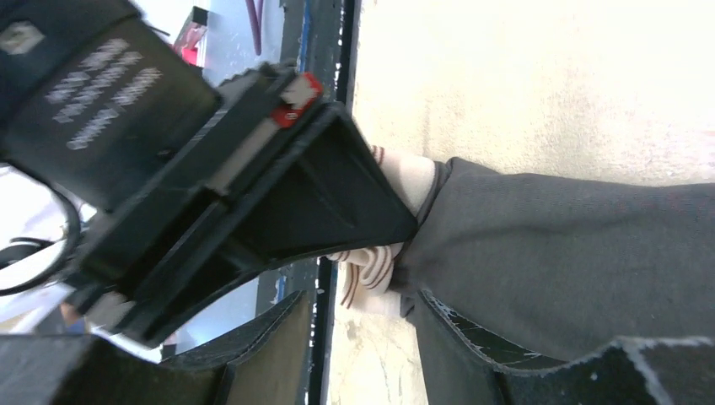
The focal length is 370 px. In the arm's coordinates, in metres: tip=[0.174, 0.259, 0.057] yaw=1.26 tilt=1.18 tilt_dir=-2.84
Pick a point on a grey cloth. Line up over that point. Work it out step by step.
Grey cloth: pixel (569, 261)
Where the gripper would land: (358, 297)
Gap right in the picture ≈ 0.065 m
Gap up in the picture ≈ 0.014 m
Picture right, in the arm's axes = (cos(yaw), sin(yaw)) = (cos(1.26), sin(1.26)) = (0.306, 0.952)
Picture up, in the arm's axes = (-sin(yaw), cos(yaw)) = (-0.952, 0.306)
Move = gap right · picture right + gap up · picture up = 0.065 · (0.306, 0.952) + 0.014 · (-0.952, 0.306) = (0.007, 0.066) m
Goal = tip + move = (0.174, 0.259) + (0.007, 0.066) = (0.181, 0.325) m
Distance to move = √(0.007² + 0.066²) = 0.066 m
Lined up already (within 0.02 m)? 0.066 ≥ 0.02, so no
